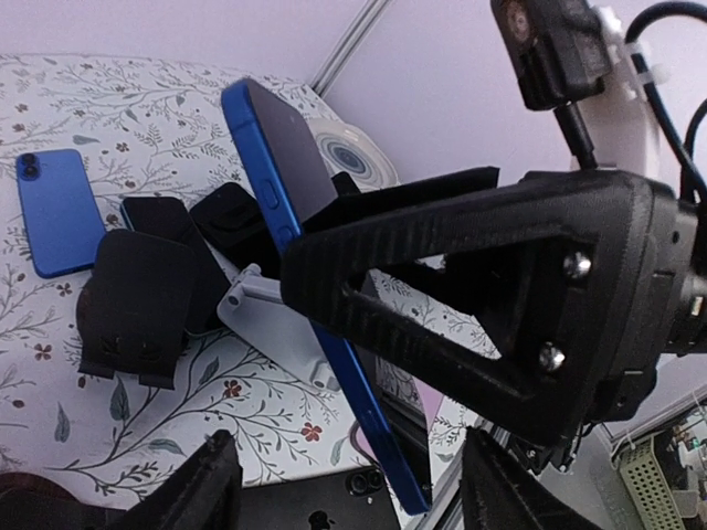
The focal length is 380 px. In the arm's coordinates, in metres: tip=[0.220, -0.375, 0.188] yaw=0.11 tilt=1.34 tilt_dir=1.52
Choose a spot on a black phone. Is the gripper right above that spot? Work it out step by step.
Black phone: at (162, 218)
Going straight down, the gripper lands at: (192, 510)
Gap right in the image ≈ -0.096 m
Gap up in the image ≈ 0.224 m
Image right, in the arm's axes = (cos(yaw), sin(yaw)) = (cos(0.11), sin(0.11)) = (0.994, 0.110)
Image up, in the arm's axes = (-sin(yaw), cos(yaw)) = (-0.110, 0.994)
Move = gap right · image right + gap up · image up = -0.096 · (0.994, 0.110) + 0.224 · (-0.110, 0.994) = (-0.120, 0.212) m
Goal = tip + move = (0.220, -0.375) + (-0.120, 0.212) = (0.100, -0.163) m
Distance to move = √((-0.120)² + 0.212²) = 0.244 m
Lined up (within 0.02 m)? 0.244 ≥ 0.02, so no
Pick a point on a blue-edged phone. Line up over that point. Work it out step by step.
Blue-edged phone: at (64, 226)
Going straight down, the gripper lands at: (192, 510)
Gap right in the image ≈ -0.170 m
Gap up in the image ≈ 0.170 m
Image right, in the arm's axes = (cos(yaw), sin(yaw)) = (cos(0.11), sin(0.11)) = (0.994, 0.110)
Image up, in the arm's axes = (-sin(yaw), cos(yaw)) = (-0.110, 0.994)
Move = gap right · image right + gap up · image up = -0.170 · (0.994, 0.110) + 0.170 · (-0.110, 0.994) = (-0.188, 0.150) m
Goal = tip + move = (0.220, -0.375) + (-0.188, 0.150) = (0.032, -0.225) m
Distance to move = √((-0.188)² + 0.150²) = 0.241 m
Already lined up (within 0.02 m)? 0.241 ≥ 0.02, so no
